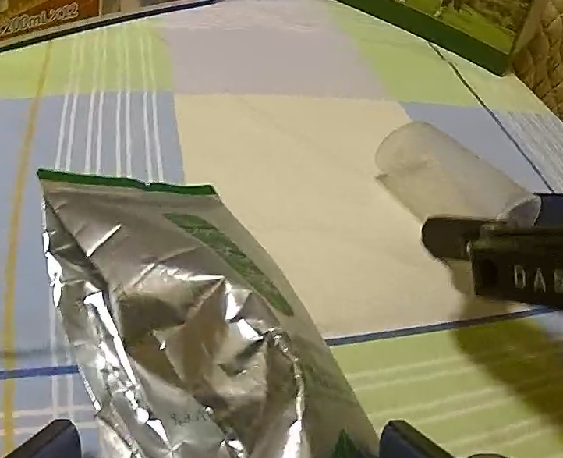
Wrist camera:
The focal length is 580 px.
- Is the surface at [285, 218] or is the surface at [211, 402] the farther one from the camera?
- the surface at [285, 218]
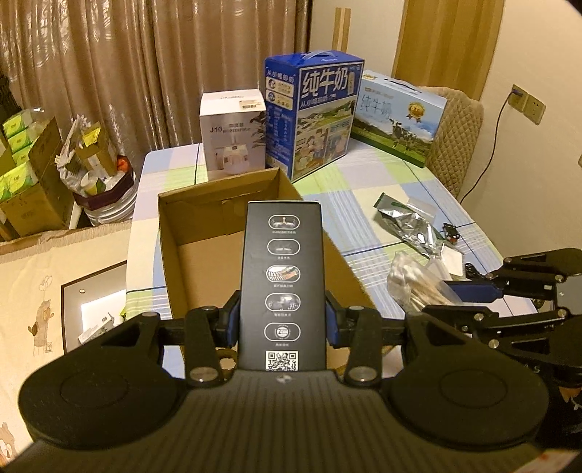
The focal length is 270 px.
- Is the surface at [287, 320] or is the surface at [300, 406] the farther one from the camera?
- the surface at [287, 320]
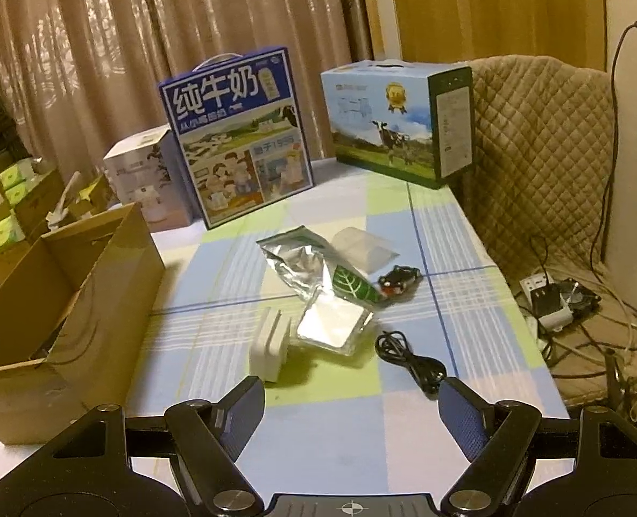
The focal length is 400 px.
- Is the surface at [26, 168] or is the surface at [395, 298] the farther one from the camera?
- the surface at [26, 168]
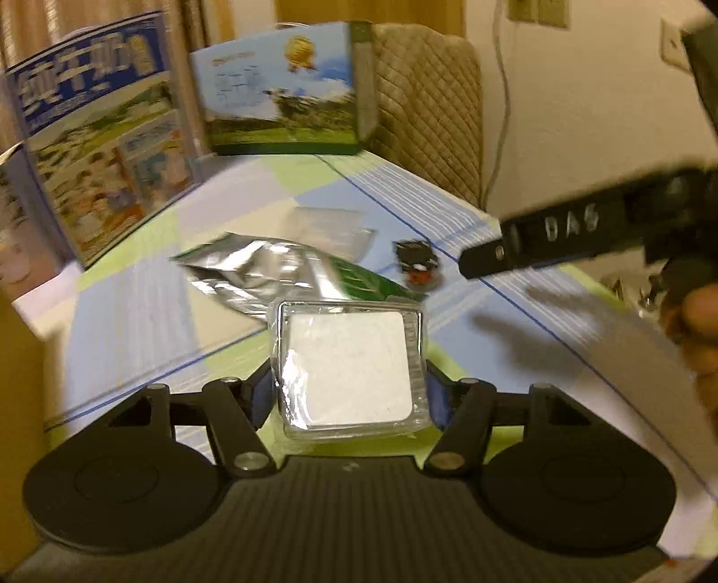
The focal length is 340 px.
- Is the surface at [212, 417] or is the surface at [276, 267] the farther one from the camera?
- the surface at [276, 267]
